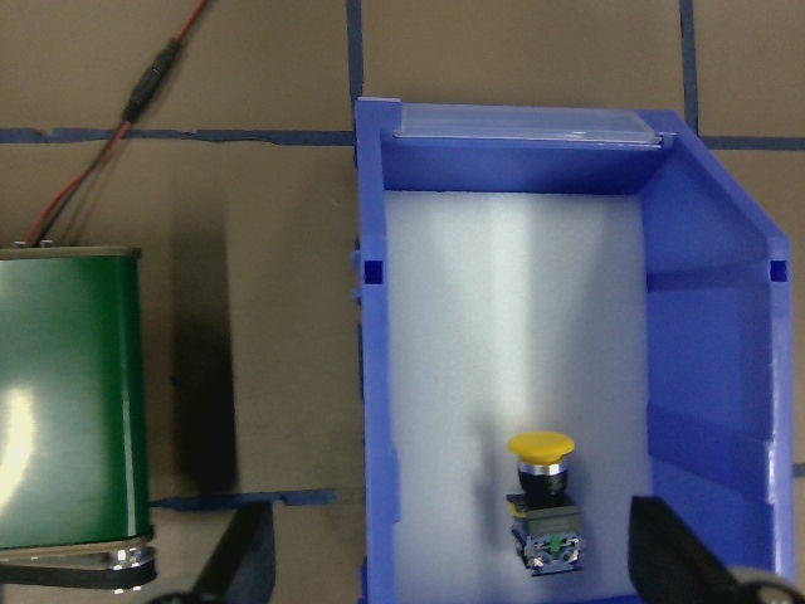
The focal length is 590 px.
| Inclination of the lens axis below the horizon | 85 deg |
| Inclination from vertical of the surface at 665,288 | 4 deg |
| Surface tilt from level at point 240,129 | 0 deg |
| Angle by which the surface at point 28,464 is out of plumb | 88 deg |
